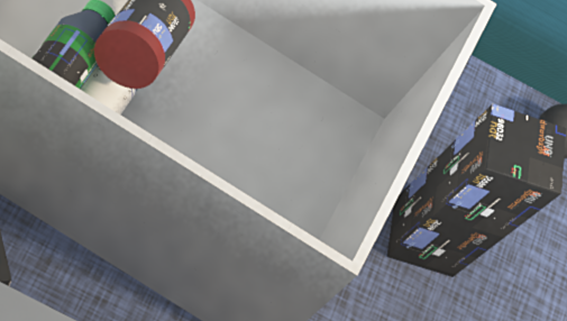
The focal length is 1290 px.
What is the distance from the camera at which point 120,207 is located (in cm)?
105.5

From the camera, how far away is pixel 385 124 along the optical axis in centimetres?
127.5

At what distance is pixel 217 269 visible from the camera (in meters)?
1.064

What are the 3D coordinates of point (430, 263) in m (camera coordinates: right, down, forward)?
(0.140, 0.098, 1.239)

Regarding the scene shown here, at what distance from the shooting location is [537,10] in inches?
70.46

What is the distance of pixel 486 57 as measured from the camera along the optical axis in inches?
74.99

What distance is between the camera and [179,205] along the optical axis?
39.77 inches

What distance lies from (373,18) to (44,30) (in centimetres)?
31.0

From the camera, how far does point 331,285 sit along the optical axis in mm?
999

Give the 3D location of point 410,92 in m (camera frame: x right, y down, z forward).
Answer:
(0.120, -0.065, 1.242)

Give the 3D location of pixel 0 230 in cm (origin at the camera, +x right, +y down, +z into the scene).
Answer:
(-24.8, 6.2, 112.4)

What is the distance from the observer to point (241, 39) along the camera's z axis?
129.1cm

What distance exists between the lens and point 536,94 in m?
1.390
